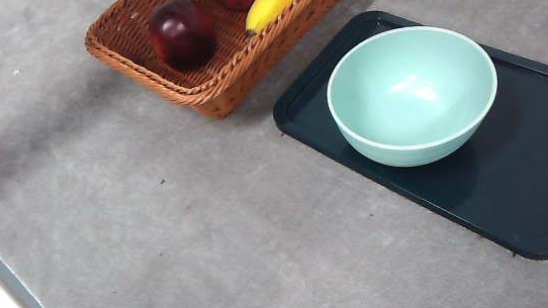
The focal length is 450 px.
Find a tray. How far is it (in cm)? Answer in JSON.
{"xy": [507, 185], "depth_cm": 34.3}
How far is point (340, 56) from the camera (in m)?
0.450
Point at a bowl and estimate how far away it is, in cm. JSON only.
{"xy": [412, 92], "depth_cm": 39.4}
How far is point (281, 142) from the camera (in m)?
0.420
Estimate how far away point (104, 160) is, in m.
0.465
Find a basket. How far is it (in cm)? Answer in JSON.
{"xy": [214, 89], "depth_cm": 38.9}
